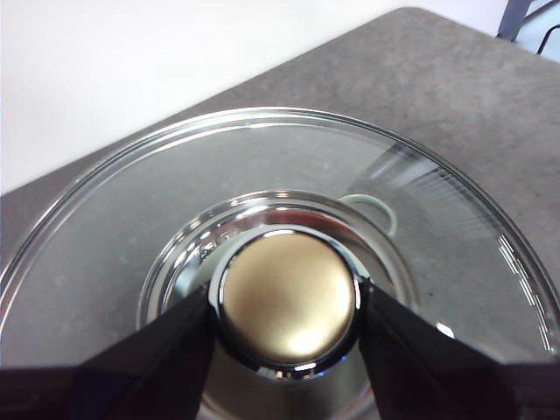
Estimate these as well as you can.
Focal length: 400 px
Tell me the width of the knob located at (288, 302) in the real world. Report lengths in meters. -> Somewhere near 0.043 m.
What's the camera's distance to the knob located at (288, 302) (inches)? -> 4.2 in, roughly.
